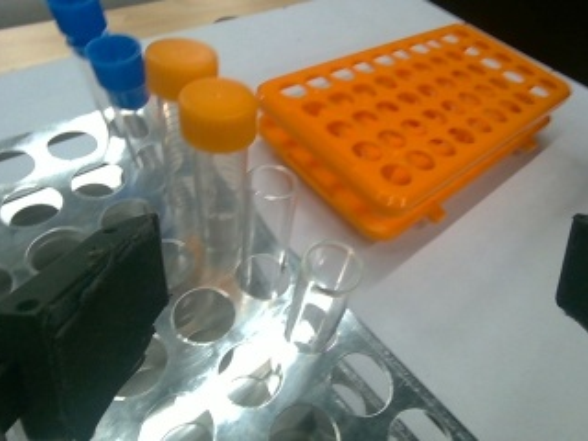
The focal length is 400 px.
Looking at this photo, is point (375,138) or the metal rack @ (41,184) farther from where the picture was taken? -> point (375,138)
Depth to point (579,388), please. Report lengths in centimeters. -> approximately 20.1 cm
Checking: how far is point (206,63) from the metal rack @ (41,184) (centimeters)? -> approximately 8.0 cm
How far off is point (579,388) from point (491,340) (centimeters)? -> approximately 5.0 cm
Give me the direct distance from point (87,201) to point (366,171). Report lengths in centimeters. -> approximately 13.3 cm
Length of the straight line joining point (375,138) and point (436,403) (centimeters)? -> approximately 15.7 cm
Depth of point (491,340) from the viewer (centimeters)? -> approximately 21.3 cm
